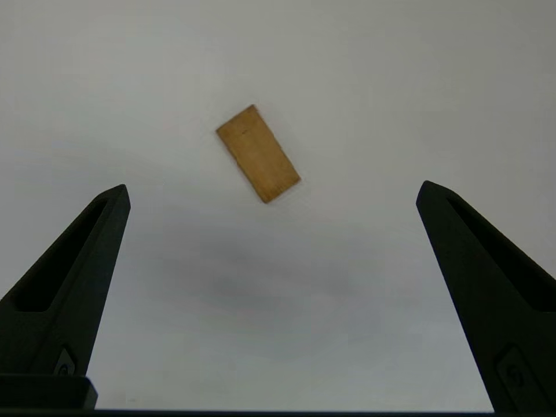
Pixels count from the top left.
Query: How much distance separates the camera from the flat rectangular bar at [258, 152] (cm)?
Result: 27.0cm
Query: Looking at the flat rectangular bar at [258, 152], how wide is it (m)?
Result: 0.034m
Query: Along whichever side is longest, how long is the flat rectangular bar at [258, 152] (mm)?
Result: 65mm
